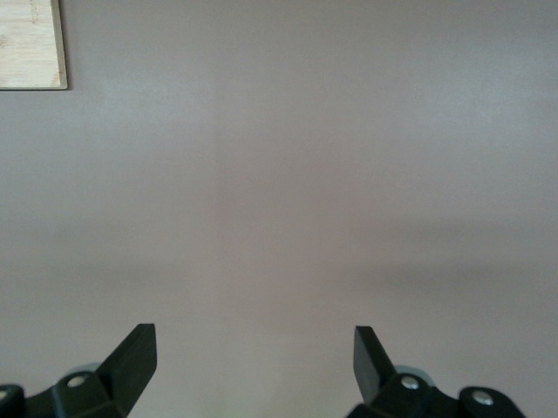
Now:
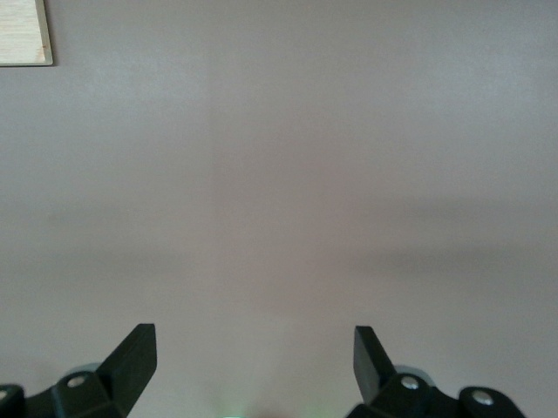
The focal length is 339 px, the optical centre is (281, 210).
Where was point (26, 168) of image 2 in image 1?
[36, 186]
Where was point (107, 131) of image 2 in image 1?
[116, 151]
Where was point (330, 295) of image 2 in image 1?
[331, 315]
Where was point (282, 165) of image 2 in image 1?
[285, 186]
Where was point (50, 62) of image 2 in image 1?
[64, 86]
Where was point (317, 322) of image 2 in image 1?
[318, 342]
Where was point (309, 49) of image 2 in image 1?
[312, 77]
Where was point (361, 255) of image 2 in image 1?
[361, 275]
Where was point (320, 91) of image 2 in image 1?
[322, 117]
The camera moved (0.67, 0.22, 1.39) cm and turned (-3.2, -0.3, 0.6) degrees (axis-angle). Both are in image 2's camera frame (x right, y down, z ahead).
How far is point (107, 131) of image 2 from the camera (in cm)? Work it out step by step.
Match in image 1: (116, 151)
Lens distortion: small
Corrected for the turn = (116, 151) rotated by (3.2, 0.3, -0.6) degrees = (116, 133)
Shift in x = 116 - 107 = 9 px, too small to triangulate
Depth ≈ 51.8 cm
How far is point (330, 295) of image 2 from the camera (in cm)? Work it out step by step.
Match in image 1: (331, 315)
Lens distortion: small
Corrected for the turn = (331, 315) rotated by (3.2, 0.3, -0.6) degrees = (333, 294)
Shift in x = 333 - 330 = 3 px, too small to triangulate
Depth ≈ 56.7 cm
